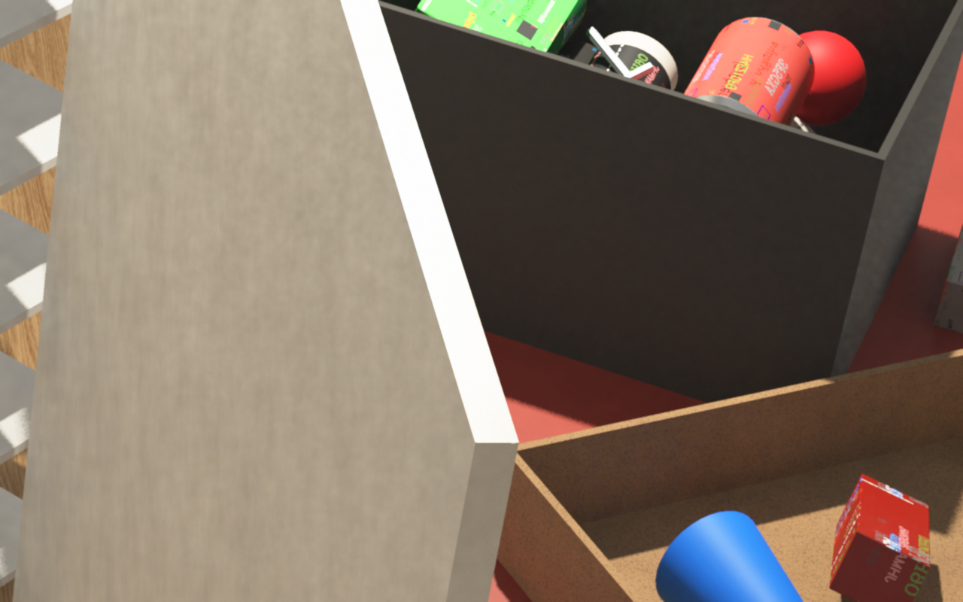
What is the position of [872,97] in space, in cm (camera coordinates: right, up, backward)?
(28.3, 14.7, -259.8)

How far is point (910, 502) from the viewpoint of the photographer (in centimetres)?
227.4

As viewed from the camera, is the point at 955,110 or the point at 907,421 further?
the point at 955,110

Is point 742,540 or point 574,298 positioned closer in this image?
point 742,540

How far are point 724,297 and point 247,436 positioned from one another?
371mm

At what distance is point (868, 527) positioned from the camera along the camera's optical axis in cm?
213.2

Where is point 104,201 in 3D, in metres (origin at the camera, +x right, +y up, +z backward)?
(-0.296, 0.078, -2.820)

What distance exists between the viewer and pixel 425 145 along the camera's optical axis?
2.39m

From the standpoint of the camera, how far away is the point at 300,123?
2024 mm

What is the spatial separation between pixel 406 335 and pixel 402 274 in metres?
0.03

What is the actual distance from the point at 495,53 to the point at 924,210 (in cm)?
46.9

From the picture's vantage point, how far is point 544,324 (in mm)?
2430

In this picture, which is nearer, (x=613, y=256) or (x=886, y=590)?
(x=886, y=590)

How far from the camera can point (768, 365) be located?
7.830 ft

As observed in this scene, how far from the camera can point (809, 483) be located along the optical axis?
235.1cm

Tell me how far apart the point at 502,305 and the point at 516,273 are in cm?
2.9

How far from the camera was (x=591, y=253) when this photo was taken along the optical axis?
7.839 ft
